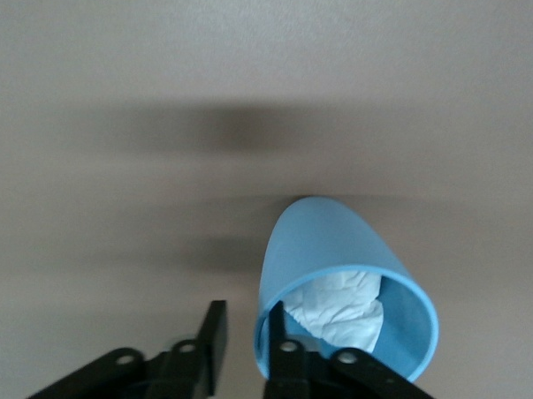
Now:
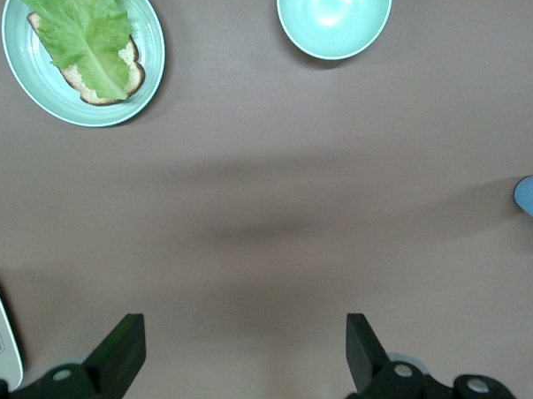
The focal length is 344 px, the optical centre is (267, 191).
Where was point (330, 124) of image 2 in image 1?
[482, 40]
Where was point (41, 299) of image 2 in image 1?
out of view
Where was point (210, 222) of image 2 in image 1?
[176, 238]
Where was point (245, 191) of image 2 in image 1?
[258, 178]
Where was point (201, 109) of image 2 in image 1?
out of view
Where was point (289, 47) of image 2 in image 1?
out of view
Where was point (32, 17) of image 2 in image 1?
out of view
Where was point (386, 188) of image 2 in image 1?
out of view
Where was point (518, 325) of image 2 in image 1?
out of view
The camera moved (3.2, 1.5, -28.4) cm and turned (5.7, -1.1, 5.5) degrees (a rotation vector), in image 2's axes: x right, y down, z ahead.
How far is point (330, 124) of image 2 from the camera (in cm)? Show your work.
Same point in image 1: (482, 40)
Lens distortion: small
Without the rotation = (482, 40) rotated by (-5.7, 1.1, -5.5) degrees = (469, 58)
Parallax in x = 469 - 330 = 139 px
Pixels from centre = 469 - 267 = 202 px
Depth = (focal length * move right - pixels from centre * move ahead) / parallax = (344 * 3.2 - 202 * (-28.4)) / 139 = (1100.8 - (-5736.8)) / 139 = 6837.6 / 139 = 49.2 cm
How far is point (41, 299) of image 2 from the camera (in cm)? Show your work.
Same point in image 1: out of view, so can't triangulate
Depth ~ 54.9 cm
